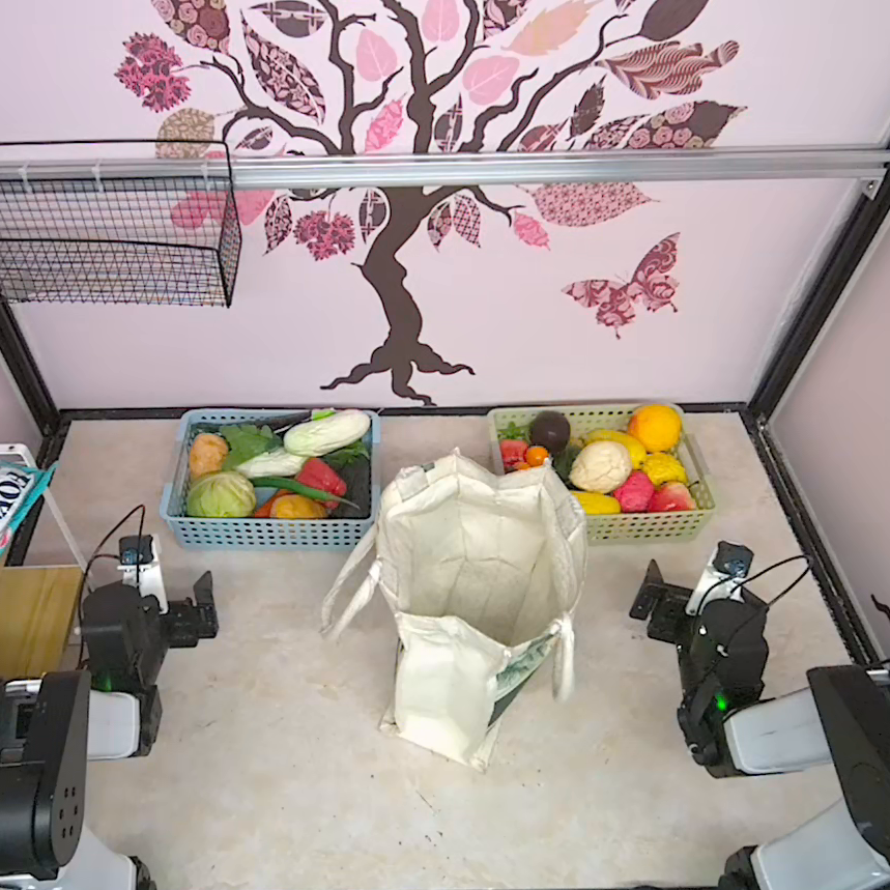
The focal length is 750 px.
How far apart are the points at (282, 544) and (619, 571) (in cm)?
46.8
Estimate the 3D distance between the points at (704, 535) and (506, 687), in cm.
46.0
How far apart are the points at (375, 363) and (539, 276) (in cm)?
28.7
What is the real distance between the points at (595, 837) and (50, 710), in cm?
61.1
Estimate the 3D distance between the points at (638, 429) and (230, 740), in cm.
71.2
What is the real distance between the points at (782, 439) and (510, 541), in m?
0.592
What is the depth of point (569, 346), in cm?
119.0
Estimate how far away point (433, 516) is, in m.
0.934
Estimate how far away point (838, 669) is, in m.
0.531
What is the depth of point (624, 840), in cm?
82.3
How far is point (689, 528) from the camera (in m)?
1.039
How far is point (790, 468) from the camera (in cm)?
121.8
